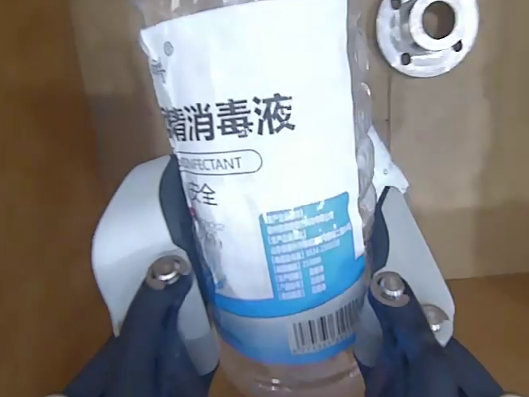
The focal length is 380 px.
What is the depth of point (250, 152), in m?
0.089
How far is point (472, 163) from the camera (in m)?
0.239
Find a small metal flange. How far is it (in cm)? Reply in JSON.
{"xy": [426, 23], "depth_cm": 21.3}
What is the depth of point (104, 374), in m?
0.075
